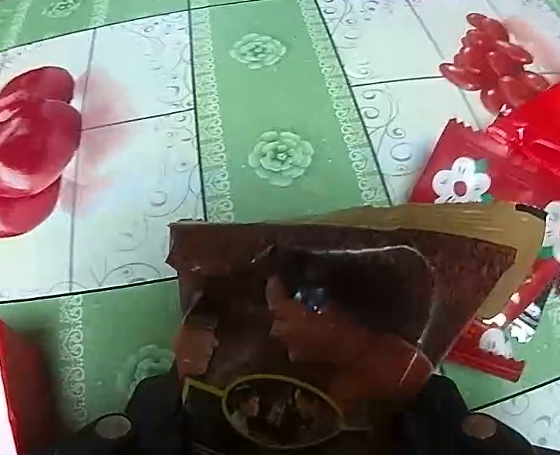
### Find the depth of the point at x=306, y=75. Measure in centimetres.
18.6 centimetres.

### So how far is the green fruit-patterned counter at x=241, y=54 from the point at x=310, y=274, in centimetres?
13.0 centimetres.

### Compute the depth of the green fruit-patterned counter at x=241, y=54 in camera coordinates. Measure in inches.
7.6 inches.

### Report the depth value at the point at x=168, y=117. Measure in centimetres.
17.6 centimetres.

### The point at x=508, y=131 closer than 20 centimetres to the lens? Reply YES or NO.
YES.

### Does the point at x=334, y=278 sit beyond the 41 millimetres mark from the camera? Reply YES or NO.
YES.

